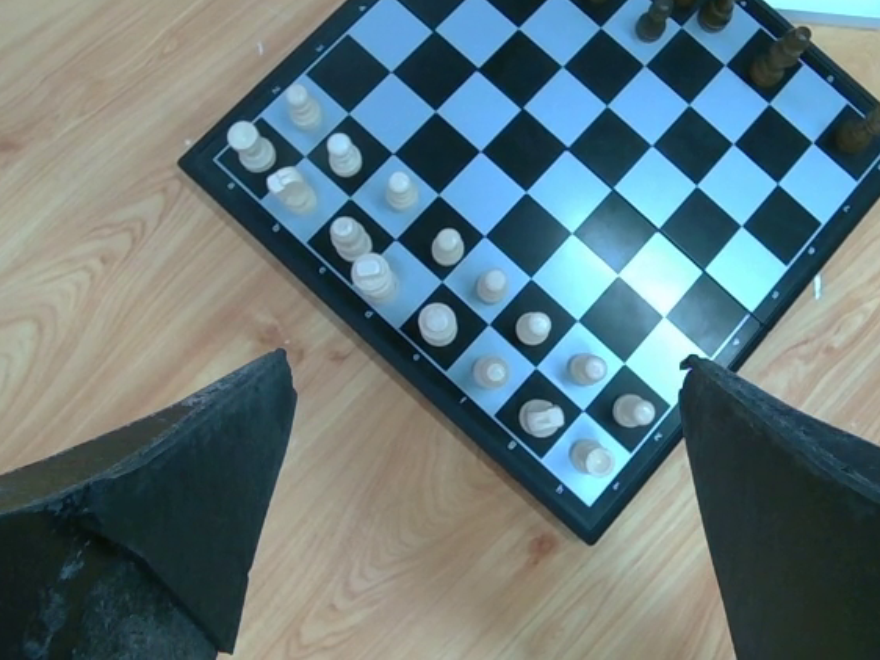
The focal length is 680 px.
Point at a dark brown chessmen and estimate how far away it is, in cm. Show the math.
Location: (791, 44)
Edges: (753, 83), (809, 28)
Size in pixels = √((809 − 753)² + (83 − 28)²) = 78 px
Real size ≈ 4.0 cm
Depth = focal length × real size ÷ size in pixels = 680 × 4.0 ÷ 78 = 34.9 cm
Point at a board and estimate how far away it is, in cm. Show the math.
Location: (639, 181)
Edges: (383, 354), (695, 19)
Size in pixels = √((695 − 383)² + (354 − 19)²) = 458 px
Real size ≈ 24.5 cm
Depth = focal length × real size ÷ size in pixels = 680 × 24.5 ÷ 458 = 36.4 cm
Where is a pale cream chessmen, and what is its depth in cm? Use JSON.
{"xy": [537, 416], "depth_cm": 29.6}
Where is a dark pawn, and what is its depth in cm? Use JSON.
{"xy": [717, 10], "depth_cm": 35.3}
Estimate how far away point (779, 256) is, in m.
0.35
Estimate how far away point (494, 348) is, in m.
0.34
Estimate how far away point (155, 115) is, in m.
0.36
